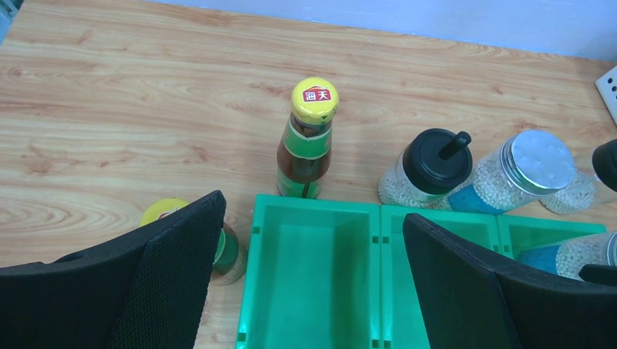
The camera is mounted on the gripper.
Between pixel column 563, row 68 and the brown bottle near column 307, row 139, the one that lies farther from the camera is pixel column 563, row 68.
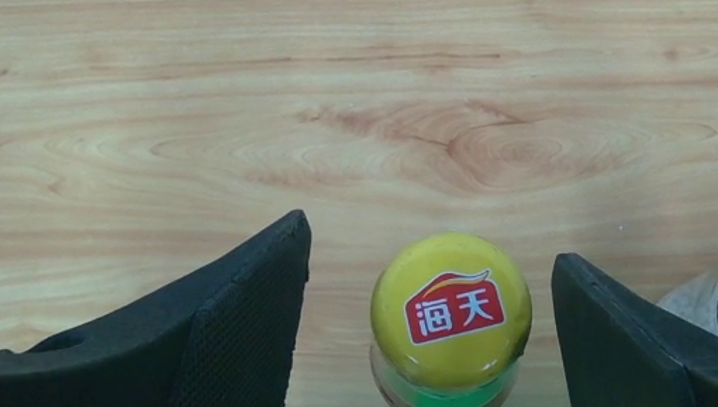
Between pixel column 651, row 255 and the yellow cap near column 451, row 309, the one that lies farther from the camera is pixel column 651, row 255.
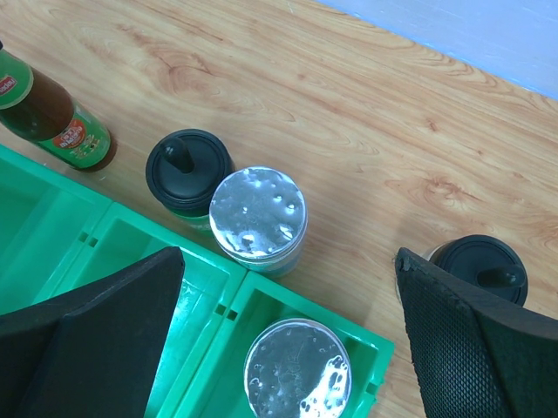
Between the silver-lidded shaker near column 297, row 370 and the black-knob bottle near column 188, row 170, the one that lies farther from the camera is the black-knob bottle.
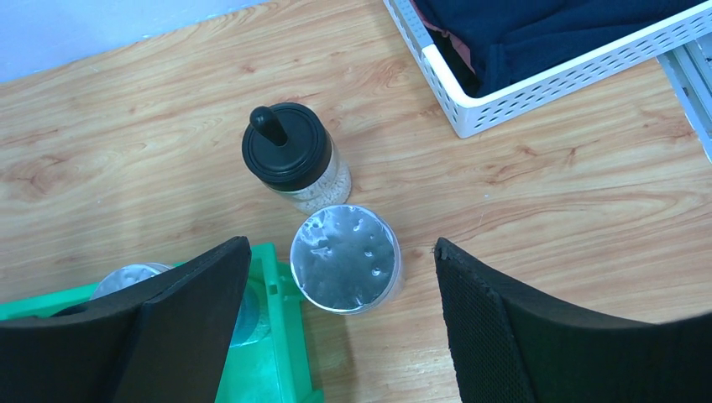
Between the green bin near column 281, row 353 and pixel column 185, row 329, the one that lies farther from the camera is the green bin near column 281, row 353.
